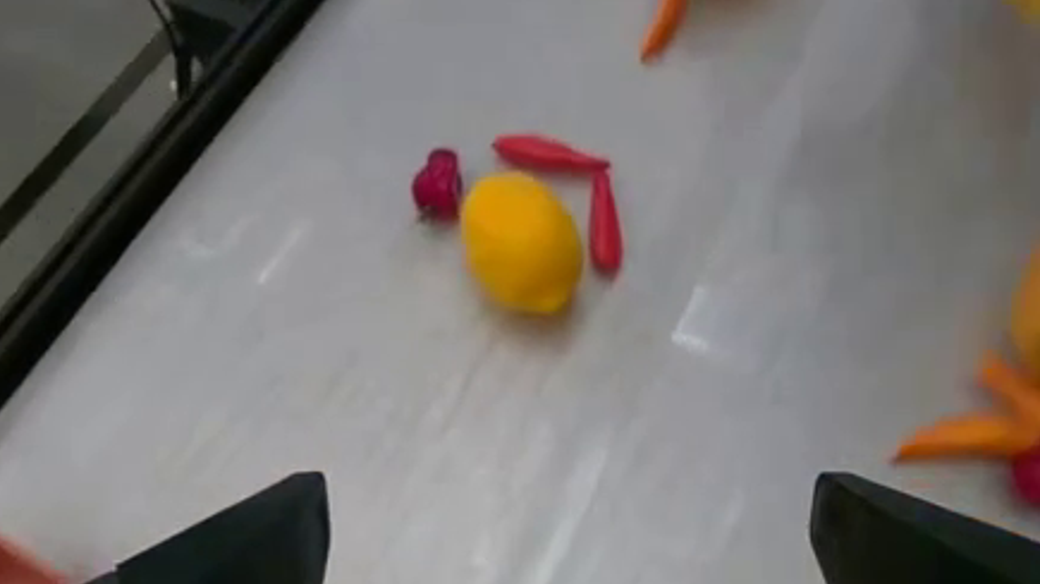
Width of the yellow fruit at (520, 226) please. Roughly is fine. Say it as you would aloud. -> Five centimetres
Given the yellow fruit at (520, 226) and the red chili at (534, 151), return the one farther from the camera. -> The red chili
how far is it the red chili at (534, 151) to the yellow fruit at (520, 226)
Roughly is fine. Say it as you would aloud. -> Eight centimetres
